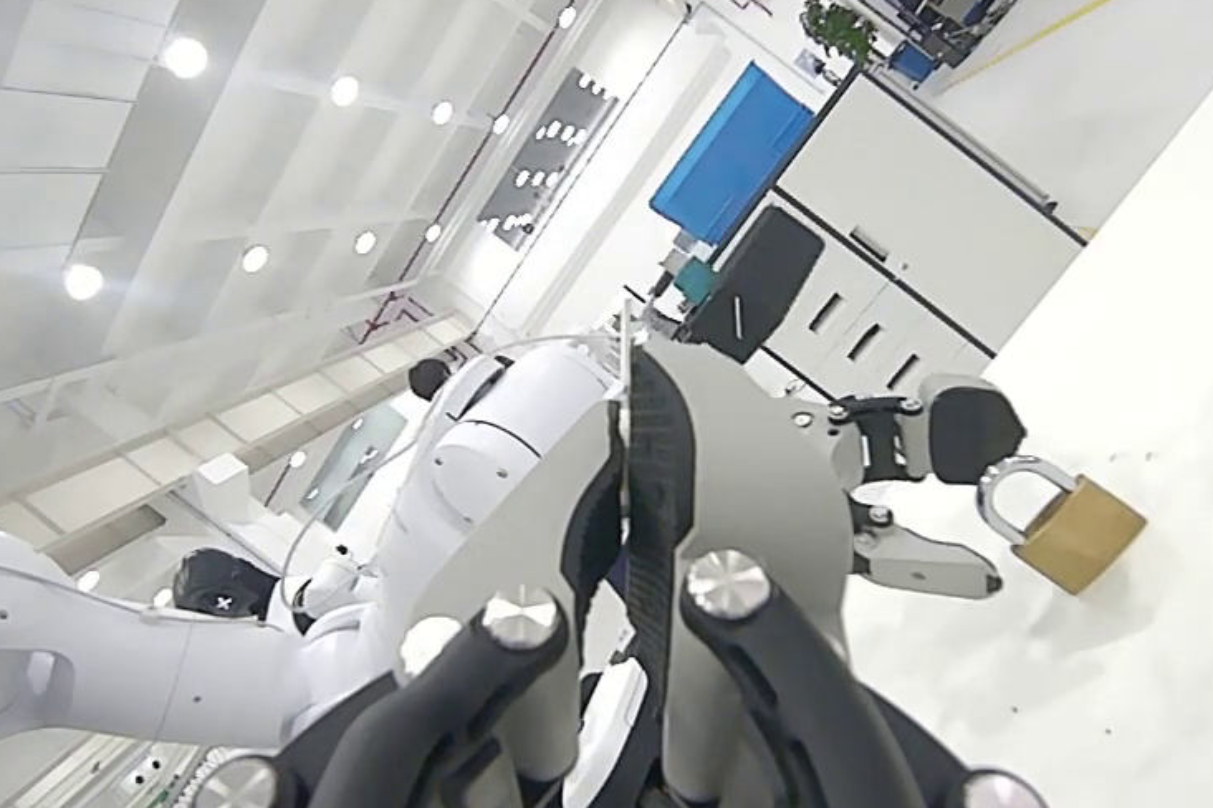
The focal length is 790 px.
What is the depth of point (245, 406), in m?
6.106
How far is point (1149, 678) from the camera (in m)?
0.276
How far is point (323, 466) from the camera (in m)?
6.589
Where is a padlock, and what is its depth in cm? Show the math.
Position in the image: (1079, 532)
Edges: (1023, 559), (1080, 477)
Size in the image = √((1080 − 1023)² + (559 − 477)²) = 100 px
Physical size ≈ 4.2 cm
Distance = focal length × physical size ÷ size in the image = 790 × 4.2 ÷ 100 = 33.2 cm
